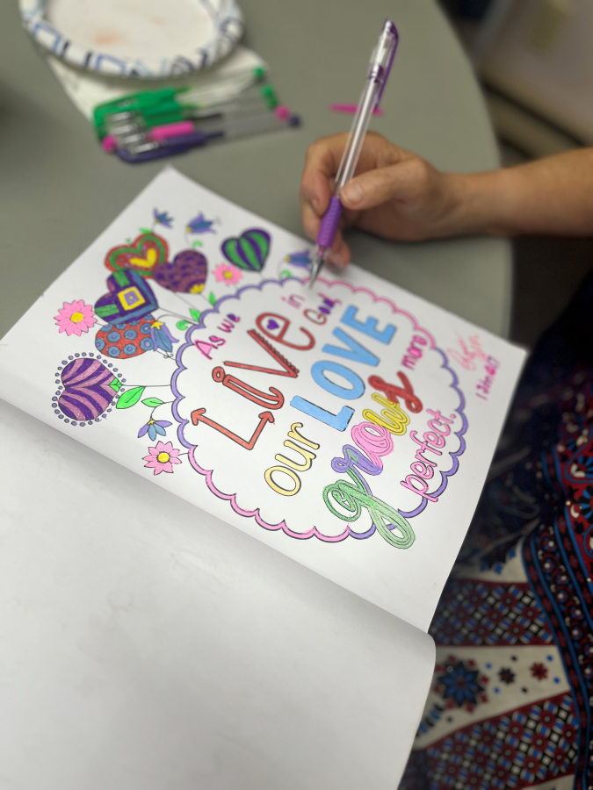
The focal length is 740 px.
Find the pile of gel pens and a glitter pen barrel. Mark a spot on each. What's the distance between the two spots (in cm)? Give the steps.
Pile of gel pens: pixel (184, 119), depth ≈ 48.9 cm
Glitter pen barrel: pixel (354, 140), depth ≈ 43.6 cm
Offset across the image ≈ 11.3 cm
Depth offset = 48.9 − 43.6 = 5.3 cm
Distance = √(offset across the image² + depth offset²) = √(11.3² + 5.3²) = 12.5 cm
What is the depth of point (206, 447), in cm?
37.9
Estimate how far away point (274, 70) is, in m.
0.53
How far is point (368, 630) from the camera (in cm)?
35.4
